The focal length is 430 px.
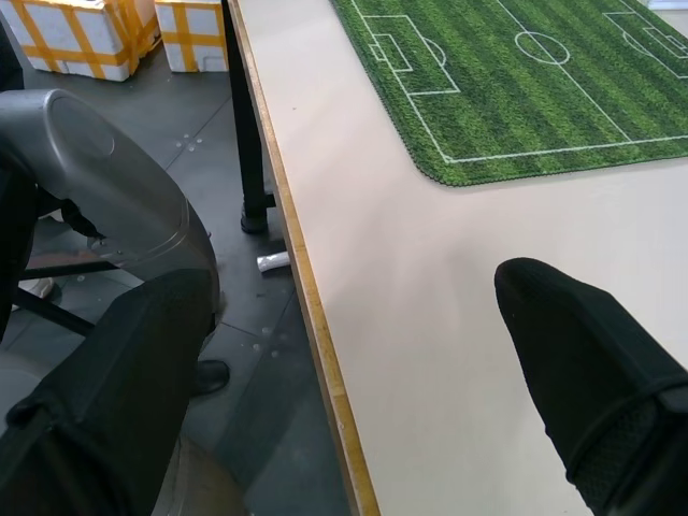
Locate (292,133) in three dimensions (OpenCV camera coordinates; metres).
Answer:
(-0.020, -0.055, 0.188)

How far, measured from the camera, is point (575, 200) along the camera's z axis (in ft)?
0.592

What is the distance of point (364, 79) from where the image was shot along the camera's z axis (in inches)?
8.55

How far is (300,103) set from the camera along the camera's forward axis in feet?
0.657

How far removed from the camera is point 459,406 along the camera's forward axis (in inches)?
4.94

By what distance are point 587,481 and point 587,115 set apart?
20.3 centimetres

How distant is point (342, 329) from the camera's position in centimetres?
13.7

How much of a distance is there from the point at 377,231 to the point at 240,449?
0.774m

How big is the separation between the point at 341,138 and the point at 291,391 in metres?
0.773

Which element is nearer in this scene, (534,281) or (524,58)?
(534,281)

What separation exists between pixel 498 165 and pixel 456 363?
9.7 cm

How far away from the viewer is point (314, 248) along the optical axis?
154 millimetres

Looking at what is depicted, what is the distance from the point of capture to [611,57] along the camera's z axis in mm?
255

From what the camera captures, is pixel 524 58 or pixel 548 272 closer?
pixel 548 272

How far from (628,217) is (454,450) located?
0.129 meters

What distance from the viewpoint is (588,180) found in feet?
0.619

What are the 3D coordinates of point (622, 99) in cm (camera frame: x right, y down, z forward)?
(15.4, -8.6, 22.8)

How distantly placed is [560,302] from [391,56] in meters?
0.192

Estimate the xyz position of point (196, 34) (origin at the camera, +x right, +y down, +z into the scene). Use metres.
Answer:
(-0.386, -0.602, 1.138)

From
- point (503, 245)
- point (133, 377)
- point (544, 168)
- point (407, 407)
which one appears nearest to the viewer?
point (133, 377)

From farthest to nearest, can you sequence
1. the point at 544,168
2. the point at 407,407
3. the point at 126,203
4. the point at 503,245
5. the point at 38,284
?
the point at 38,284 > the point at 126,203 > the point at 544,168 > the point at 503,245 > the point at 407,407

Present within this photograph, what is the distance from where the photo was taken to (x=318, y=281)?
147mm
